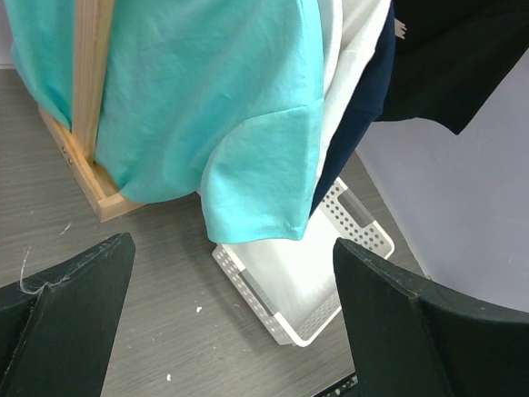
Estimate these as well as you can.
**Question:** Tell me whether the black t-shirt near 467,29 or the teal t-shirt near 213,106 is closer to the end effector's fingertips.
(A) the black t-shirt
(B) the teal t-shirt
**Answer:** B

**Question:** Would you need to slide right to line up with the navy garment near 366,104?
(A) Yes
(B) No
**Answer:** A

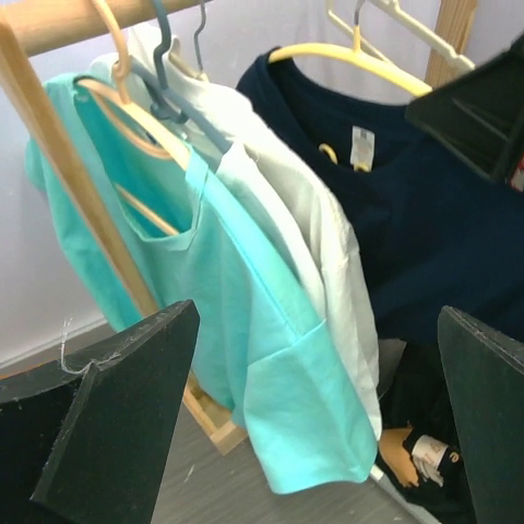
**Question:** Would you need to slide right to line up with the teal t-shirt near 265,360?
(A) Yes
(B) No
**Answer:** B

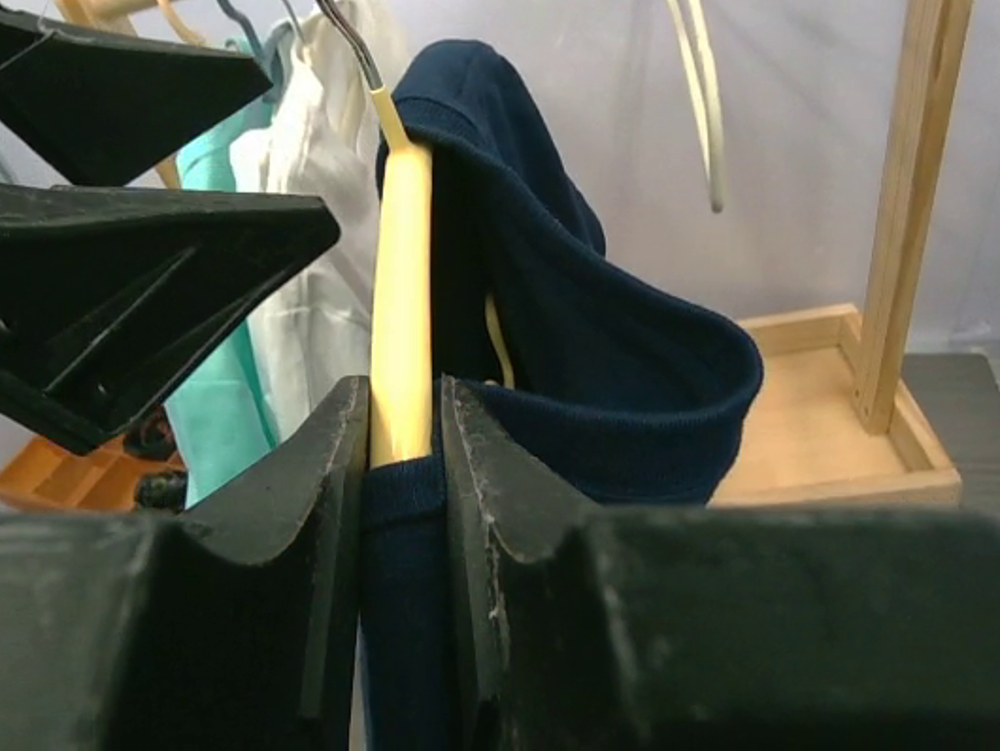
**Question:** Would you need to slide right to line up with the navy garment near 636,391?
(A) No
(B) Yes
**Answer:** B

